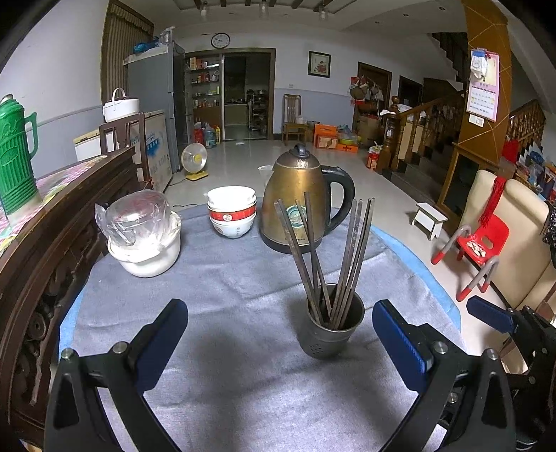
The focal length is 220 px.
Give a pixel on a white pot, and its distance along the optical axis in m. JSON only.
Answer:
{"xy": [147, 254], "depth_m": 0.357}

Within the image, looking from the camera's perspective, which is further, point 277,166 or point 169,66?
point 169,66

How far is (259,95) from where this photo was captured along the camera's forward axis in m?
4.197

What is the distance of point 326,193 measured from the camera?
0.473m

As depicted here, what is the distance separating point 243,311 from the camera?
1.200ft

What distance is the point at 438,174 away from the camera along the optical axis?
224.3 centimetres

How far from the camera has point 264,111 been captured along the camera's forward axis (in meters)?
4.429

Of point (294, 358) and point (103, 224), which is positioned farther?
point (103, 224)

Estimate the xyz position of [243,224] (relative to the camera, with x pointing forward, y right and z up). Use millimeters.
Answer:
(501, -80, 4)

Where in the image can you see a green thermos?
(13, 155)

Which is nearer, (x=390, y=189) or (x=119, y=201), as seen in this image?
(x=119, y=201)

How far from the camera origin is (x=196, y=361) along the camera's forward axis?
27.6 centimetres

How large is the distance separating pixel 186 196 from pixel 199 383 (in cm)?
211.2

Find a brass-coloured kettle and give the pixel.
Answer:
(298, 195)

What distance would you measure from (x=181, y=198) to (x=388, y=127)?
2906 mm

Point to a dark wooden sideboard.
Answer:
[49,226]

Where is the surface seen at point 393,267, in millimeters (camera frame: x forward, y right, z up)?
(470, 280, -98)

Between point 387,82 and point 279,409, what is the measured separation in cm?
588.7

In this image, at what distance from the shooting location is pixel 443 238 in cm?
164.5

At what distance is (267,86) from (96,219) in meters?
4.771

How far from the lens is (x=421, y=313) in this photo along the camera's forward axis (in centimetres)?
35.1

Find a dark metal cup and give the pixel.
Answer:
[330, 328]
